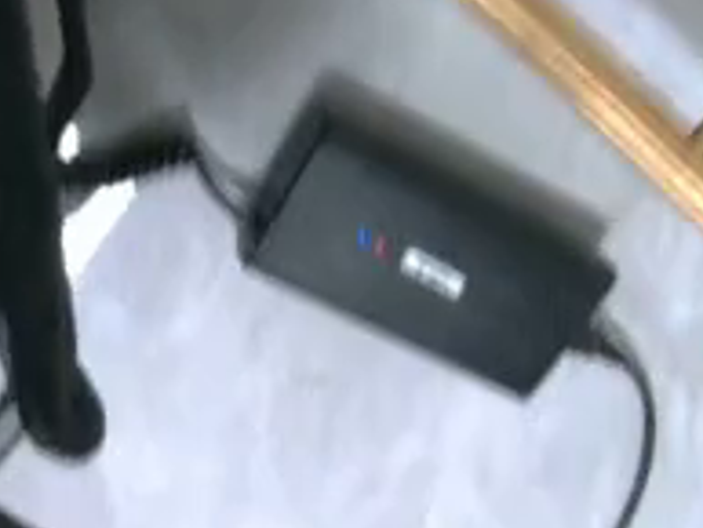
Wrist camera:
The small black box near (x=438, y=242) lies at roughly 69.3 centimeters from the camera.
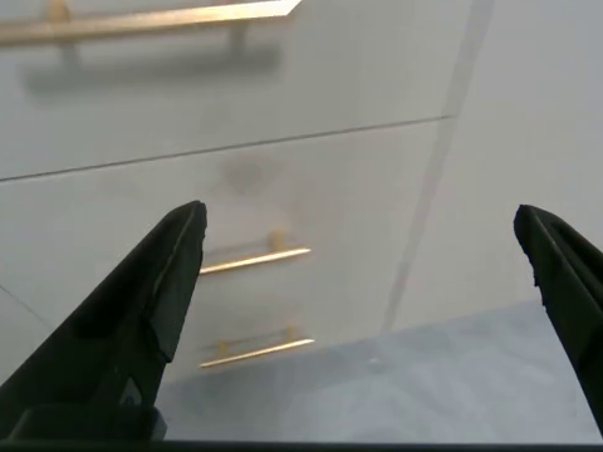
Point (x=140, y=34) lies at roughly 26.9 centimeters from the camera.
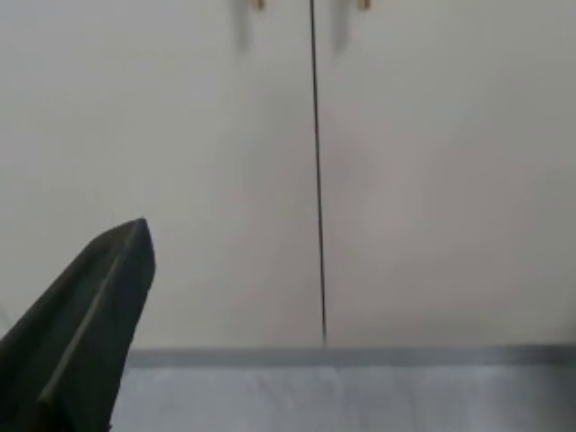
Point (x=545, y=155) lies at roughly 59.1 centimeters from the camera.
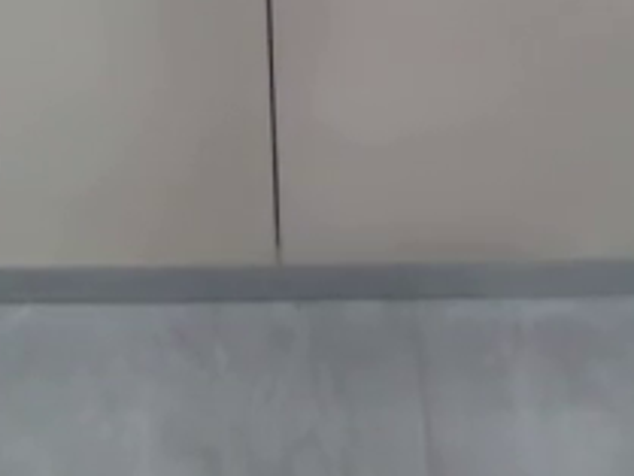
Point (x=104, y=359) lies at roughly 94.1 centimeters from the camera.
